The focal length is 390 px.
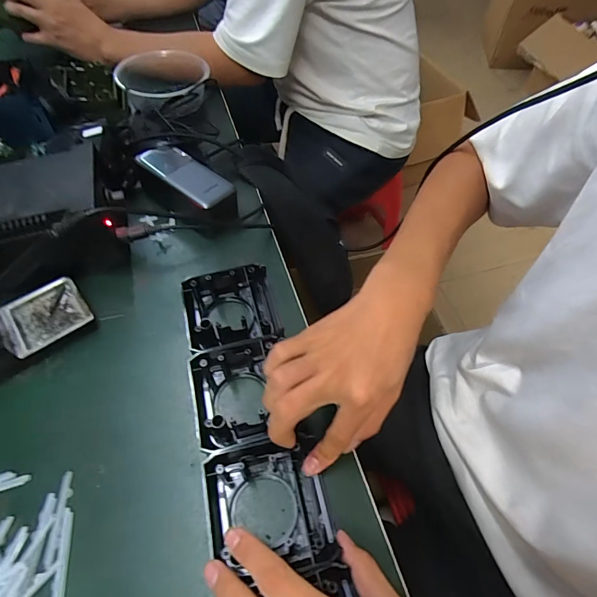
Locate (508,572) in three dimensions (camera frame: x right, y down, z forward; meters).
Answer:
(0.207, 0.270, 0.386)

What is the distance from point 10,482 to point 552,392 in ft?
1.442

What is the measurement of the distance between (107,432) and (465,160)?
424 mm

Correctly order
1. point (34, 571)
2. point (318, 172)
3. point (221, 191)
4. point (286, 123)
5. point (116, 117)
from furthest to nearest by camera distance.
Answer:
point (286, 123), point (318, 172), point (116, 117), point (221, 191), point (34, 571)

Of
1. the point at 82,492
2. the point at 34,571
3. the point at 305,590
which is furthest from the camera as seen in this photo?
the point at 82,492

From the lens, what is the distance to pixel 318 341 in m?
0.305

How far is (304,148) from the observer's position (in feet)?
2.687

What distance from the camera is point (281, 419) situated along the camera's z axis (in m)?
0.270

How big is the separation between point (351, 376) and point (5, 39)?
0.823 m

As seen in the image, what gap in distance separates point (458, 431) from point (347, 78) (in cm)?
65.1

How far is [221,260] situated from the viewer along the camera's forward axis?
464mm

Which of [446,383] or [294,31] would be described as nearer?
[446,383]

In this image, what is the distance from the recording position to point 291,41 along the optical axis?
0.615 metres

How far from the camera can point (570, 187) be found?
321mm

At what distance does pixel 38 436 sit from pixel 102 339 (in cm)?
10.0

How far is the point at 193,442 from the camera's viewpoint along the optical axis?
1.108ft

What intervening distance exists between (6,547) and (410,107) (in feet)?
2.972

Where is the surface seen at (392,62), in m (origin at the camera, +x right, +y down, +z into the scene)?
(0.179, -0.449, 0.743)

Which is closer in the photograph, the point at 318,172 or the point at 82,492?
the point at 82,492

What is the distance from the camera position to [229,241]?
0.478m

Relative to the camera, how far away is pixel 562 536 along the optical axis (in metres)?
0.301

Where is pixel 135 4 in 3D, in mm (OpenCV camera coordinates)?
(-326, -589, 782)

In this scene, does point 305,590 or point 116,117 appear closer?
point 305,590
